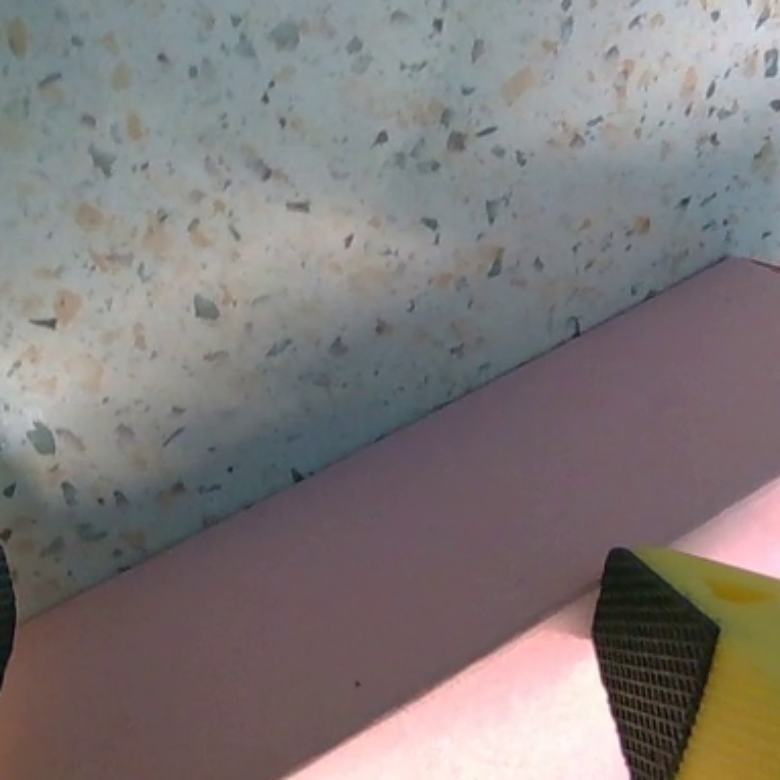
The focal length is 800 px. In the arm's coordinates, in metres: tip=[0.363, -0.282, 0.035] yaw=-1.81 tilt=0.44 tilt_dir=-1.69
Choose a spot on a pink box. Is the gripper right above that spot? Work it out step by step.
Pink box: pixel (454, 605)
Spot straight below the gripper: (228, 469)
Offset right in the picture ≈ 0.017 m
Offset up in the picture ≈ -0.003 m
Picture right, in the arm's axes = (cos(yaw), sin(yaw)) = (cos(-1.81), sin(-1.81)) = (-0.237, -0.972)
Picture up, in the arm's axes = (-sin(yaw), cos(yaw)) = (0.972, -0.237)
Move = offset right × picture right + offset up × picture up = 0.017 × (-0.237, -0.972) + (-0.003) × (0.972, -0.237) = (-0.007, -0.016) m
Target = tip + move = (0.363, -0.282) + (-0.007, -0.016) = (0.356, -0.298) m
Length of the move = √((-0.007)² + (-0.016)²) = 0.017 m
Lined up (within 0.02 m)? 0.017 < 0.02, so yes
